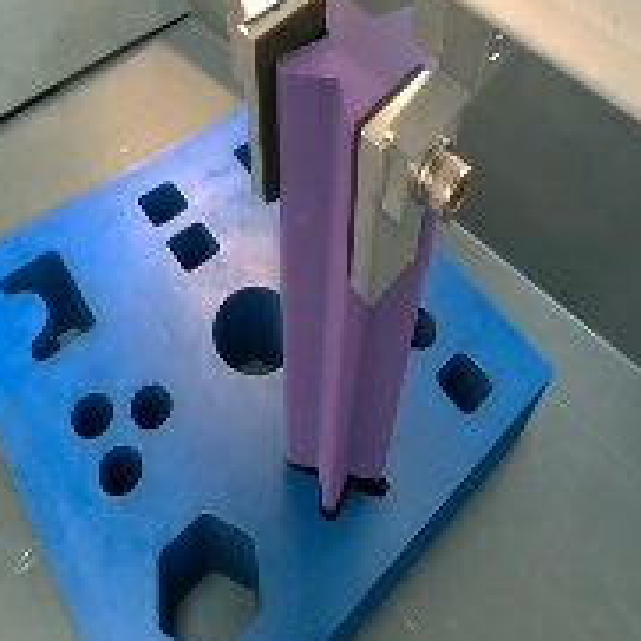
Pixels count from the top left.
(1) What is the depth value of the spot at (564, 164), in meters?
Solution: 0.34 m
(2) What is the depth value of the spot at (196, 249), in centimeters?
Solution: 32 cm
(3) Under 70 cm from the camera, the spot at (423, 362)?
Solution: yes
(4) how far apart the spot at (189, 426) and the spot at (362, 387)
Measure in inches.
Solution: 4 in
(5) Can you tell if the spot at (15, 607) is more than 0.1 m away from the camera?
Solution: yes
